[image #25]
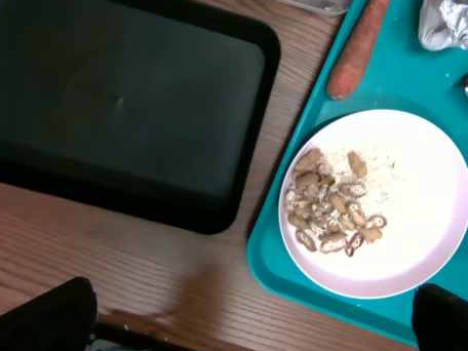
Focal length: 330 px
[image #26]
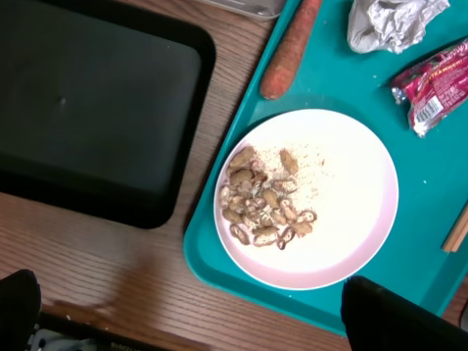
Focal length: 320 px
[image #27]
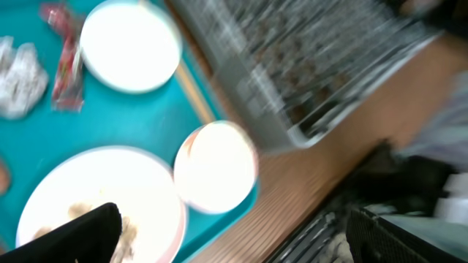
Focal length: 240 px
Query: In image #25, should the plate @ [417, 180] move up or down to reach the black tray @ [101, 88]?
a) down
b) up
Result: b) up
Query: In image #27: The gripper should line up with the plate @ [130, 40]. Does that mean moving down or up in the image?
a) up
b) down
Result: a) up
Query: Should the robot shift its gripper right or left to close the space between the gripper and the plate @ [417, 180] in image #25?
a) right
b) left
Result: a) right
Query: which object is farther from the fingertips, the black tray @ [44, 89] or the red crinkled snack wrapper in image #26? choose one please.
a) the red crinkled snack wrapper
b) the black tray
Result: a) the red crinkled snack wrapper
